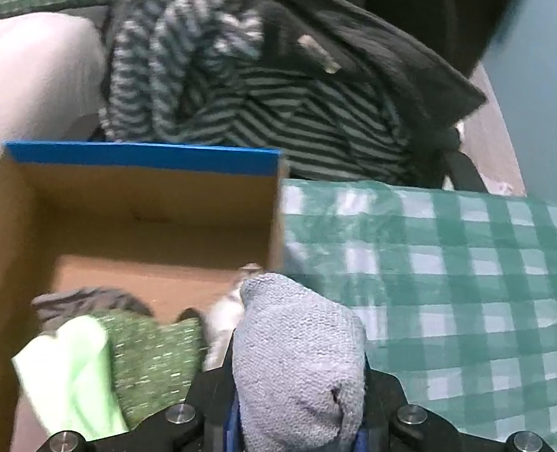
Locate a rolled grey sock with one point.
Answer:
(295, 369)

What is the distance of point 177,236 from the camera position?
1.121ft

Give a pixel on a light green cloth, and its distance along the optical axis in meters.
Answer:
[72, 376], 0.205 meters

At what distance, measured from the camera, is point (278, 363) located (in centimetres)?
7.6

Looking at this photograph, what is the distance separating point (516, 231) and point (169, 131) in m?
0.446

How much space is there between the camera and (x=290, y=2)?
0.424m

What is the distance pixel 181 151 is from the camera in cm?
25.5

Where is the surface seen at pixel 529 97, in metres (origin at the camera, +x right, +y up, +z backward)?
(0.601, 0.317, -0.762)

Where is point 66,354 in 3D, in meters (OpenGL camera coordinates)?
(-0.136, -0.080, -0.213)

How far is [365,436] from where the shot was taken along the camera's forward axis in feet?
0.241

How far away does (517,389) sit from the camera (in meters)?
0.297

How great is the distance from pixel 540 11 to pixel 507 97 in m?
0.264

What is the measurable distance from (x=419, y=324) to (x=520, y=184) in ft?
2.242

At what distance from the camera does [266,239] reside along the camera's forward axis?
34.5cm

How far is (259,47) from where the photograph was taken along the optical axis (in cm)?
42.9

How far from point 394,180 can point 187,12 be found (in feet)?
1.406

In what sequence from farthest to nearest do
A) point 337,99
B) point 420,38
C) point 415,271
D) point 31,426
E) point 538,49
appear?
point 538,49 → point 337,99 → point 420,38 → point 415,271 → point 31,426

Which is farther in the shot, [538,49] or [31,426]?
[538,49]

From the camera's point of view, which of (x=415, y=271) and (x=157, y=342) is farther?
(x=415, y=271)
